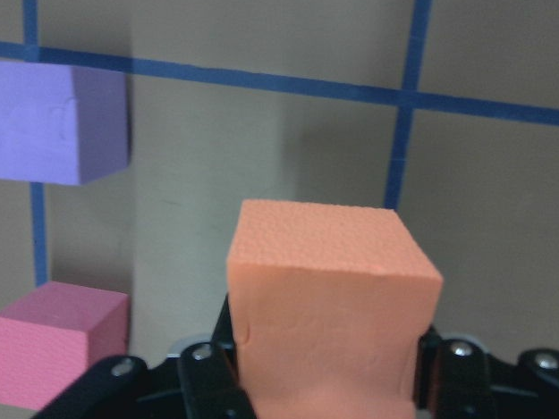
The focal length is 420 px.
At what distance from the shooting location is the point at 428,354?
11.2cm

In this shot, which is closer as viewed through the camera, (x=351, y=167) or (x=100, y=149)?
(x=100, y=149)

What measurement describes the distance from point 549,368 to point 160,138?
9.55 inches

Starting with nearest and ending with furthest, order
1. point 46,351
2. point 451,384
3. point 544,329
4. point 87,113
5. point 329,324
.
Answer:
1. point 451,384
2. point 329,324
3. point 87,113
4. point 46,351
5. point 544,329

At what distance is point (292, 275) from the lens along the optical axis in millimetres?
112

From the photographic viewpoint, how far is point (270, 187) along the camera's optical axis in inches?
10.85

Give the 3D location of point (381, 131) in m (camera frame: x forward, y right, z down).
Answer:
(0.260, 0.064, -0.049)

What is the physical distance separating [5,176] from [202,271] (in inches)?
5.12

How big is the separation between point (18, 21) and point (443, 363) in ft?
1.00

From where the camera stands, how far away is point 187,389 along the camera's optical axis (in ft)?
0.30

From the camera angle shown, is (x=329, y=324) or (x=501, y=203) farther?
(x=501, y=203)

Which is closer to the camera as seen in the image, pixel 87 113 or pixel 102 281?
pixel 87 113

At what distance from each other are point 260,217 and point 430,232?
0.17 m

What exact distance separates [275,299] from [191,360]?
0.087 ft

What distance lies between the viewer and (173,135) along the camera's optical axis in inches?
10.77

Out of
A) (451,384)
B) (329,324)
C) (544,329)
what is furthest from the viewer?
(544,329)

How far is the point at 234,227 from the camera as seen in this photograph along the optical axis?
284 mm

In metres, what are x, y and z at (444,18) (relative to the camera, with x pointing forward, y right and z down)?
(0.241, 0.097, -0.112)

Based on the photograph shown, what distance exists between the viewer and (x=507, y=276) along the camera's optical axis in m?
0.27

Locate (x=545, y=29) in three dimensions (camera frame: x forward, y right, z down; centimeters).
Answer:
(23.7, 15.4, -10.5)

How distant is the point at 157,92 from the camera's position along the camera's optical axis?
268 mm

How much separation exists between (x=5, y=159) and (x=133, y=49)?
0.10 meters

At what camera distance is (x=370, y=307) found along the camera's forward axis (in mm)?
114
